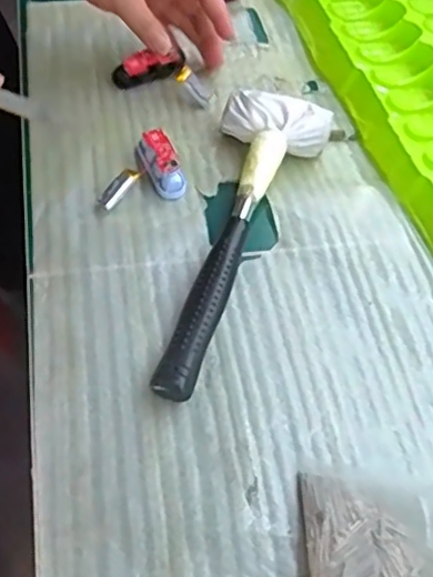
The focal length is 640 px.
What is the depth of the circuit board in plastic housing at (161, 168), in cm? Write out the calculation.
Endpoints: (148, 130), (173, 200)
True span ≈ 5.5 cm
Span in pixels = √((173 − 148)² + (200 − 130)²) = 74 px
Distance from the camera = focal length × true span / span in pixels = 640 × 5.5 / 74 = 47.6 cm
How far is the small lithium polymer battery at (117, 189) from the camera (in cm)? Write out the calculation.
Endpoints: (136, 170), (102, 209)
True span ≈ 3.7 cm
Span in pixels = √((136 − 102)² + (209 − 170)²) = 52 px
Distance from the camera = focal length × true span / span in pixels = 640 × 3.7 / 52 = 45.5 cm
